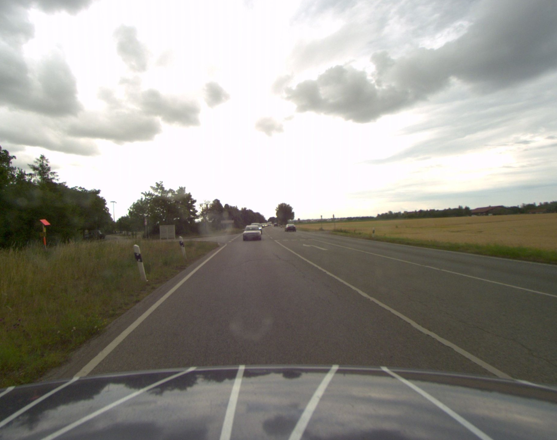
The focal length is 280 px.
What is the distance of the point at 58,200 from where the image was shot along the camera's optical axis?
51.3ft

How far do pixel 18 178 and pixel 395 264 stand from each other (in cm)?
5192

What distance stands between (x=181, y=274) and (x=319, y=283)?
14.8 feet

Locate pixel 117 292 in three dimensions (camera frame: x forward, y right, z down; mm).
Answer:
(6266, -3988, 1786)

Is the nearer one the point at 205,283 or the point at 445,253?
the point at 205,283

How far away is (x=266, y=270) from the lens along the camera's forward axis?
9.73 m

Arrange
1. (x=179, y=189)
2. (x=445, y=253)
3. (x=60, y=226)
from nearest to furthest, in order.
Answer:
1. (x=445, y=253)
2. (x=60, y=226)
3. (x=179, y=189)

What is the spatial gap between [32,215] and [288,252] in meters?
15.3

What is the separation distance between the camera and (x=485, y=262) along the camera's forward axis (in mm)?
11678

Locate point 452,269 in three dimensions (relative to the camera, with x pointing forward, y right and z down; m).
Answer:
(10.09, 5.71, 1.68)

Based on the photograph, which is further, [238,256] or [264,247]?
[264,247]

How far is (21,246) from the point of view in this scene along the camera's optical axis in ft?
43.5

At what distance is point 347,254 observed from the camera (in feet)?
47.3

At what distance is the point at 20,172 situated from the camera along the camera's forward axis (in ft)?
127

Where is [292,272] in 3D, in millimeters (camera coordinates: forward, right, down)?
(9246, 396, 1763)

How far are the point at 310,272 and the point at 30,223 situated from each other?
1761cm

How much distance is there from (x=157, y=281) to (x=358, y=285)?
18.1 ft

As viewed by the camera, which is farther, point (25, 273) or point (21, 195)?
point (21, 195)

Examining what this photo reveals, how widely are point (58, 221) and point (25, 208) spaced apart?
2.05 meters

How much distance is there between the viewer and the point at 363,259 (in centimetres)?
1254

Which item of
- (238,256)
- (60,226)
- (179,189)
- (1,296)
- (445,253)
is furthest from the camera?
(179,189)

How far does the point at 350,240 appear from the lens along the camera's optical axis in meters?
25.0

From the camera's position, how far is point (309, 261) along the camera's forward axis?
1216 cm
